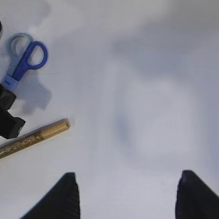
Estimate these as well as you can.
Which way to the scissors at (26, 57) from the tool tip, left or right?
left

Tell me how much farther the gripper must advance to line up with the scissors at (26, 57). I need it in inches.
11.1 in

